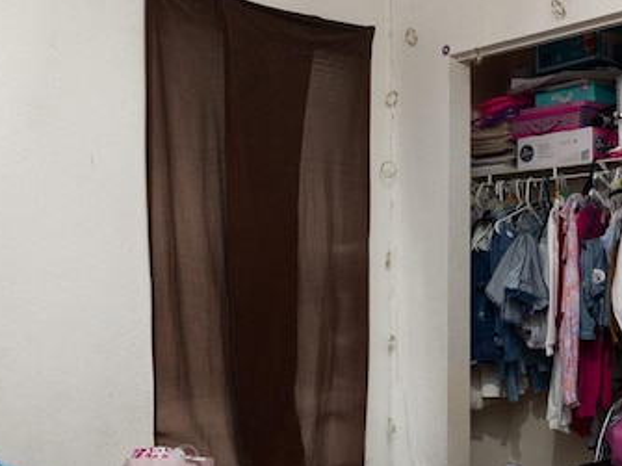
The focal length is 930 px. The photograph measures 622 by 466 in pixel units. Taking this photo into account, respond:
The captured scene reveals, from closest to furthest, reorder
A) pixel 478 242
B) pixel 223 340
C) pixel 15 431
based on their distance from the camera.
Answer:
1. pixel 15 431
2. pixel 223 340
3. pixel 478 242

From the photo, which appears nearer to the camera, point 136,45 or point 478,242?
point 136,45

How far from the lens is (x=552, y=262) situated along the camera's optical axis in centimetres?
371

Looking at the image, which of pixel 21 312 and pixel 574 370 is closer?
pixel 21 312

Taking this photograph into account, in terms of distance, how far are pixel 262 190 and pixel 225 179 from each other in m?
0.16

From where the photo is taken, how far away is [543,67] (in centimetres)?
408

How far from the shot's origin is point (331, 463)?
3.55 m

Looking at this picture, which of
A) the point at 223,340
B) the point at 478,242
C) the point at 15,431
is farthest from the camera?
the point at 478,242

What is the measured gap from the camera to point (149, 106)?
3.11 meters

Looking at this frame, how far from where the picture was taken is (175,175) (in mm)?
3155

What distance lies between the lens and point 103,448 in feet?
9.74

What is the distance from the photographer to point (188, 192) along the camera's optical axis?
319cm

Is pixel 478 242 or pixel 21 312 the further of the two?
pixel 478 242

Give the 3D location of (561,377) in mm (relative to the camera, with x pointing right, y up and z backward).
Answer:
(984, -569, -3654)

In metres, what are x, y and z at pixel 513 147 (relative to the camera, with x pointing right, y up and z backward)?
(0.90, 0.38, -4.19)

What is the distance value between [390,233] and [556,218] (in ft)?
2.17

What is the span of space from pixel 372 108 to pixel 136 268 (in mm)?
1269

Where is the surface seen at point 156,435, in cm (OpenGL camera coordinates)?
(-52, -68, -311)

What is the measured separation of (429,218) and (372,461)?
1012 millimetres

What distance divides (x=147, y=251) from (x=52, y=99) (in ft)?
1.89

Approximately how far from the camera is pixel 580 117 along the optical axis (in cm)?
388

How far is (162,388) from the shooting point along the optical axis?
10.2ft

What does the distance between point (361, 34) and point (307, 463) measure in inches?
66.3
